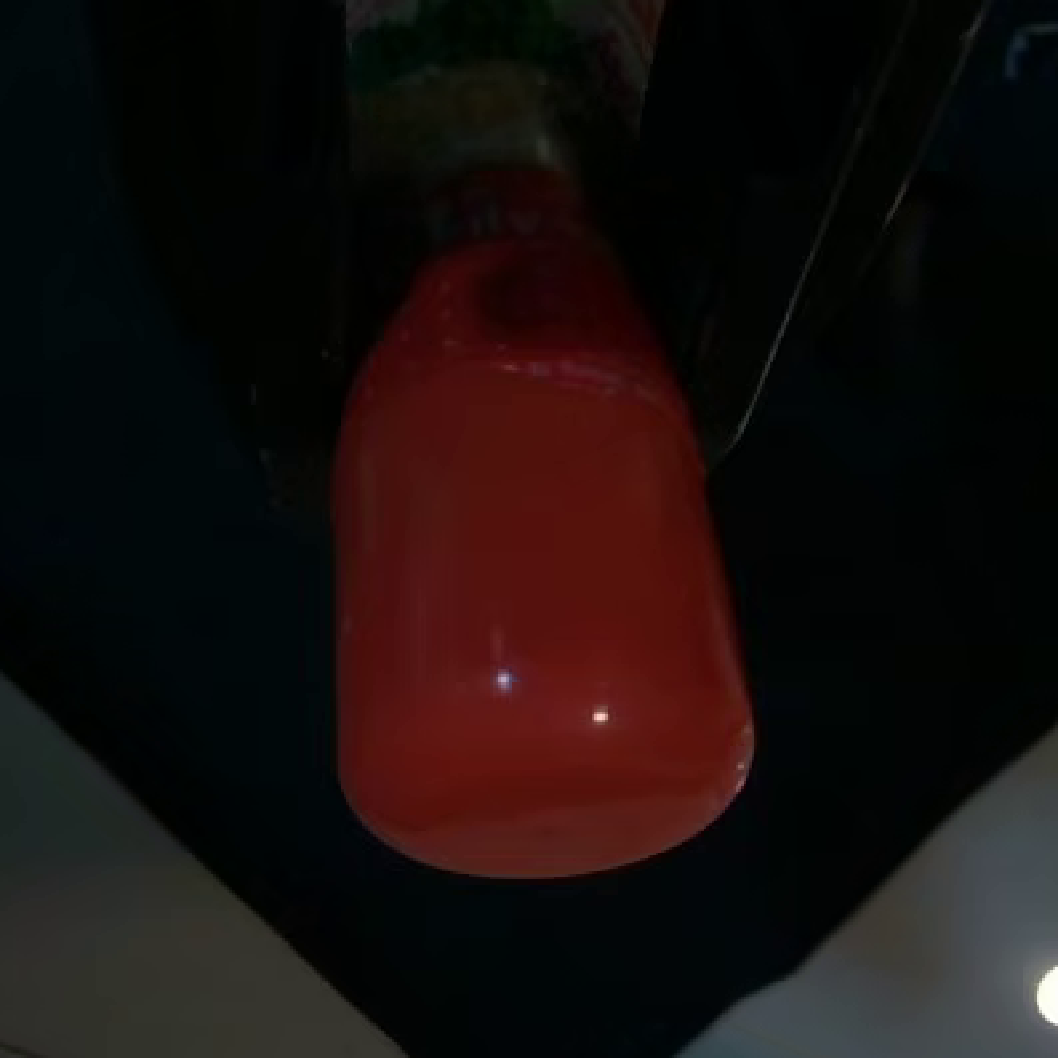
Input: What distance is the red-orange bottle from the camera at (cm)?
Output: 6.2cm
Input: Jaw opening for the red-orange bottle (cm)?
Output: 2.4cm
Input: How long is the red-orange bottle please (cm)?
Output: 5.2cm
